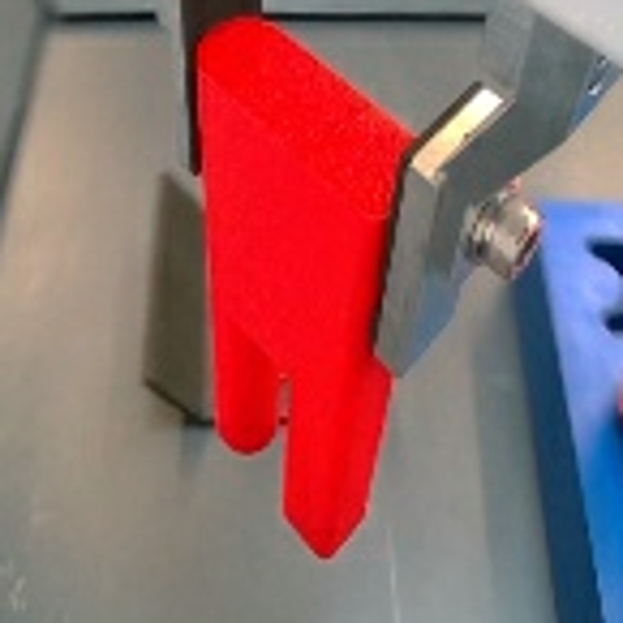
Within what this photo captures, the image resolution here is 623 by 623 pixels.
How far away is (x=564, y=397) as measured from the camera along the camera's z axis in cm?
34.0

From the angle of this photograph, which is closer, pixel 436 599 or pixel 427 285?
pixel 427 285

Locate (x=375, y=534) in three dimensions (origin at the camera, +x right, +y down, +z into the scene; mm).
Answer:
(34, 88, 353)

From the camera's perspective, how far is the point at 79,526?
347 millimetres

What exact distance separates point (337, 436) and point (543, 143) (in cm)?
7.4

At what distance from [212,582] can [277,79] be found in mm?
248

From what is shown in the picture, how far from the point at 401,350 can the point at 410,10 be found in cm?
47.1

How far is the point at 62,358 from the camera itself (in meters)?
0.397

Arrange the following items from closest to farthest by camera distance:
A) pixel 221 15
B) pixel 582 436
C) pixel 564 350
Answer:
pixel 221 15, pixel 582 436, pixel 564 350

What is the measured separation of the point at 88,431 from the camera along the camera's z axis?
1.228 ft

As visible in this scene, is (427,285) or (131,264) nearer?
(427,285)

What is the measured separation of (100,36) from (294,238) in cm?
46.8

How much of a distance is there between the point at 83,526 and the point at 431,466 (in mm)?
190

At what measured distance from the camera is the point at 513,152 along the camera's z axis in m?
0.106

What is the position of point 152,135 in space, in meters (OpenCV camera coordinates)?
(-0.117, -0.097, 0.492)

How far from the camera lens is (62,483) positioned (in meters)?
0.359

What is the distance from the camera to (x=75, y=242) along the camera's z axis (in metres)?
0.441

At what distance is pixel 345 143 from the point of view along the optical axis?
0.127m

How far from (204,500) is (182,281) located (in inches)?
3.95

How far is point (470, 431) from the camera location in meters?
0.385

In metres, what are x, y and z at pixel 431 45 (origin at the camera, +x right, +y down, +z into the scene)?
(0.094, -0.158, 0.551)

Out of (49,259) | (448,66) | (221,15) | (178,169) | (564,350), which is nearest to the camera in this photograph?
(221,15)

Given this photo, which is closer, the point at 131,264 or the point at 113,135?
the point at 131,264
